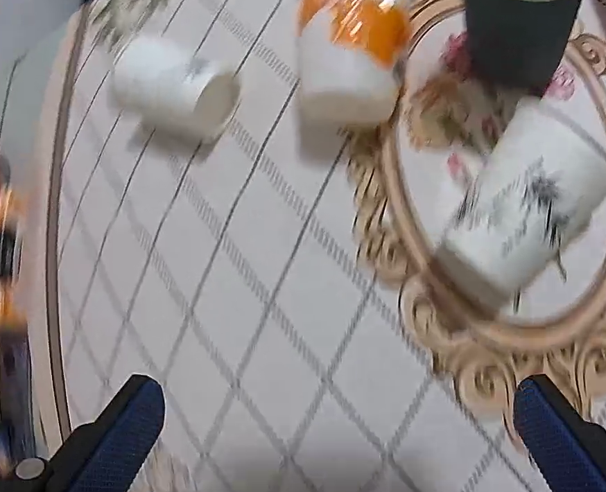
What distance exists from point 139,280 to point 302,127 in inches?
7.05

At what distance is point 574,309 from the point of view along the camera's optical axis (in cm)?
21.7

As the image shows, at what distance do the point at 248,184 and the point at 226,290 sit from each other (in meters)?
0.078

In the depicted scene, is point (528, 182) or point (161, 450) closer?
point (528, 182)

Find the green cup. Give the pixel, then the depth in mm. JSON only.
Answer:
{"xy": [521, 4], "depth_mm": 159}

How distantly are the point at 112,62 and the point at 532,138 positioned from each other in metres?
0.412

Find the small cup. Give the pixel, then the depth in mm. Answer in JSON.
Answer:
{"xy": [176, 90], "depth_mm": 279}

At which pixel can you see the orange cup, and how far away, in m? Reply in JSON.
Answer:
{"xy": [348, 52], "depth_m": 0.223}

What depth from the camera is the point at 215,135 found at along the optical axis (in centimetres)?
32.1

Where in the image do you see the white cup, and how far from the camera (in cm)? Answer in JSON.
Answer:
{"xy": [529, 204], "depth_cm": 18.1}

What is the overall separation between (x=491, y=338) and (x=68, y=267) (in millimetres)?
370

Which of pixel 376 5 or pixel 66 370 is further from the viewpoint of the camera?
pixel 66 370

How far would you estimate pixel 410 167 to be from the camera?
26.7 centimetres

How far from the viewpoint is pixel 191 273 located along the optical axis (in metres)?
0.315

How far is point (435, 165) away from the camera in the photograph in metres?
0.261

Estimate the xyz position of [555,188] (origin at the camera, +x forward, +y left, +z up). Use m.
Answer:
(0.175, -0.119, 0.028)

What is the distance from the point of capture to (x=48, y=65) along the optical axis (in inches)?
18.10

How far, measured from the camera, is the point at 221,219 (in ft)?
1.023

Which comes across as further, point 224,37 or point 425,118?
point 224,37

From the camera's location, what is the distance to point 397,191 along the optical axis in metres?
0.268

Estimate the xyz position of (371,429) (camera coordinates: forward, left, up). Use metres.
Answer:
(0.250, -0.042, -0.117)
